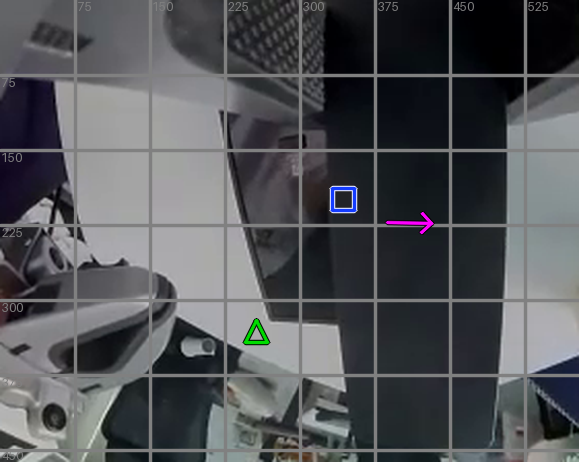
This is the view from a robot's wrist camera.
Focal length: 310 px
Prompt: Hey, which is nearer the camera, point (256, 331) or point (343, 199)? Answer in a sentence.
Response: Measured from the camera, the closer of point (256, 331) and point (343, 199) is point (343, 199).

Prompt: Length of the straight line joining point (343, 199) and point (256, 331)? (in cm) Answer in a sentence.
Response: Point (343, 199) and point (256, 331) sit about 35.8 cm from each other.

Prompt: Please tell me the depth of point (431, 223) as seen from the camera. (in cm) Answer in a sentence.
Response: Point (431, 223) has a depth from the camera of 8.8 cm.

